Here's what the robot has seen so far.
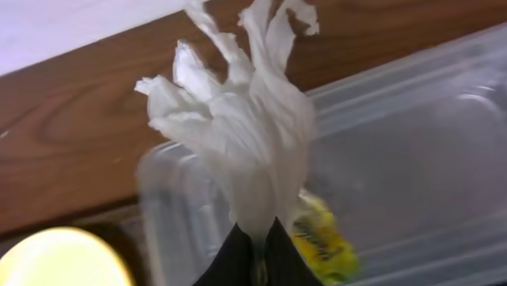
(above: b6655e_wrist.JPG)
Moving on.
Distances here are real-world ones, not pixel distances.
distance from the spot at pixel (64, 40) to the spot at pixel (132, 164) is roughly 20 cm
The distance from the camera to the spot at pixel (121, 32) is 35 cm.
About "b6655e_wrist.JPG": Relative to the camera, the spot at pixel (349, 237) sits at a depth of 25 cm.
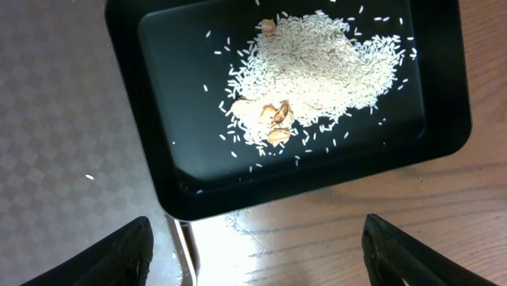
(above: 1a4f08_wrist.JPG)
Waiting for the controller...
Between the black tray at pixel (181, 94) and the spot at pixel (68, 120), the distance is 10 cm.
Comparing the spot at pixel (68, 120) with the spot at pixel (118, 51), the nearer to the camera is the spot at pixel (118, 51).
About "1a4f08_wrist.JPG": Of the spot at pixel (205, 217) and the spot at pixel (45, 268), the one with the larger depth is the spot at pixel (45, 268).
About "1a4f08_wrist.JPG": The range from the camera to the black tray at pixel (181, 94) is 24 cm.
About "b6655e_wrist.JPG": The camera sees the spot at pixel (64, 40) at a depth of 34 cm.
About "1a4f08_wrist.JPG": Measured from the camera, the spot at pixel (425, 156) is 24 cm away.
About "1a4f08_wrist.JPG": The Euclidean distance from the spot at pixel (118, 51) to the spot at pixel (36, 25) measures 9 cm.
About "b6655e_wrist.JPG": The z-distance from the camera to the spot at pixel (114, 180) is 30 cm.
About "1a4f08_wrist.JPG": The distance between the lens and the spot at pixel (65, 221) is 24 cm.
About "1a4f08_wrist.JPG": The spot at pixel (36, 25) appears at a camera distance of 22 cm.
